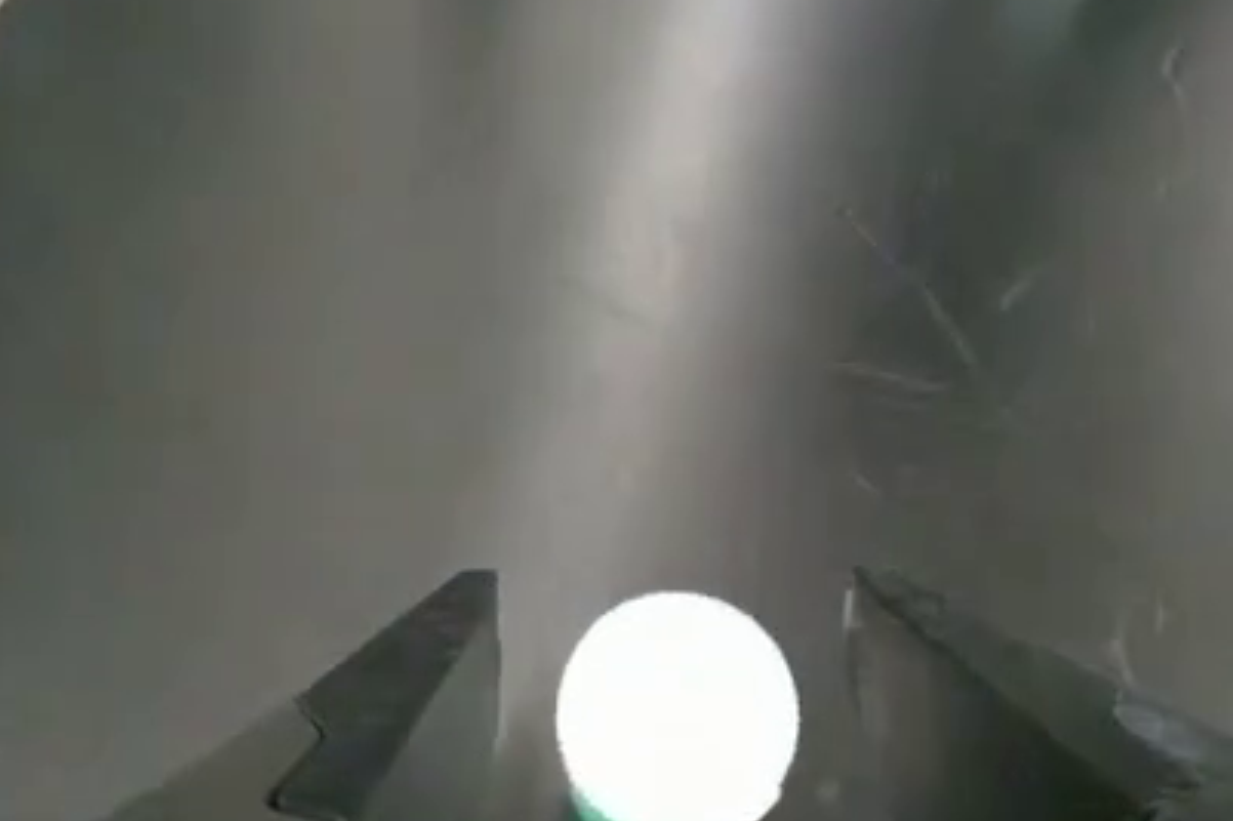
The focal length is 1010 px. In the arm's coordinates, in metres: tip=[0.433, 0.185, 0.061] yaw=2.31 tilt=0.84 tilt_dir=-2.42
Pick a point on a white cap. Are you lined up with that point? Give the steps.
White cap: pixel (677, 717)
Where the gripper would land, going straight down: (696, 615)
Error right in the image ≈ -0.002 m
Error up in the image ≈ -0.011 m
Image right, in the arm's axes = (cos(yaw), sin(yaw)) = (cos(2.31), sin(2.31)) = (-0.674, 0.739)
Image up, in the arm's axes = (-sin(yaw), cos(yaw)) = (-0.739, -0.674)
Move = error right * image right + error up * image up = -0.002 * (-0.674, 0.739) + (-0.011) * (-0.739, -0.674) = (0.009, 0.006) m
New position = tip + move = (0.433, 0.185) + (0.009, 0.006) = (0.442, 0.191) m
Length of the move = sqrt(0.009^2 + 0.006^2) = 0.011 m
Lined up (within 0.02 m)? 0.011 < 0.02, so yes
